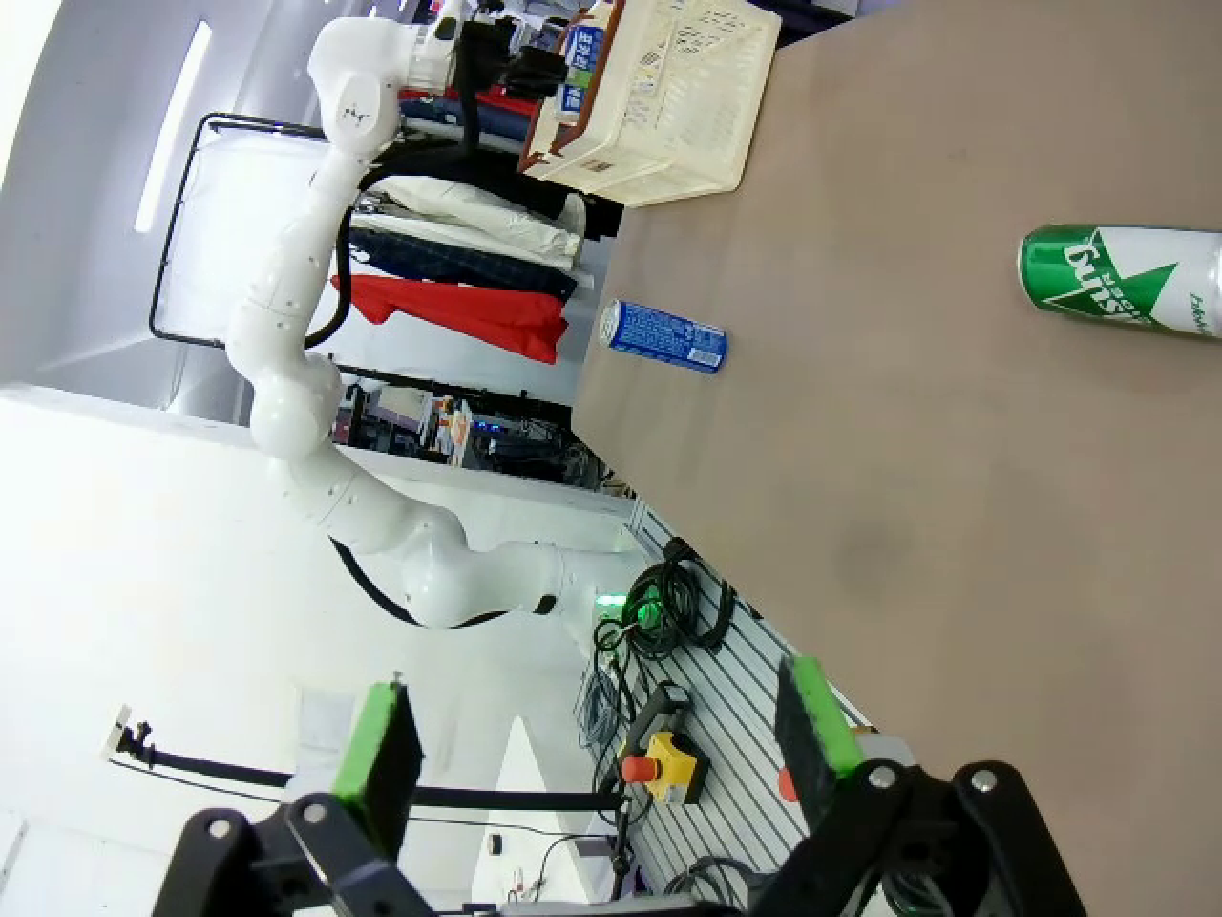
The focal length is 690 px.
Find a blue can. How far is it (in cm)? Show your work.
Pixel: (634, 329)
Edge pixels: (656, 360), (669, 314)
Size in the image = sqrt((669 - 656)^2 + (360 - 314)^2) = 48 px
Actual size ≈ 5.1 cm
Depth = focal length * actual size / size in the image = 690 * 5.1 / 48 = 73.3 cm
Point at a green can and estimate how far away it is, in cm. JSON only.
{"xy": [1135, 276], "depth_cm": 25.4}
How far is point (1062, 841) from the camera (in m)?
0.278
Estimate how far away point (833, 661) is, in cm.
49.6
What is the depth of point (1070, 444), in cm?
33.4
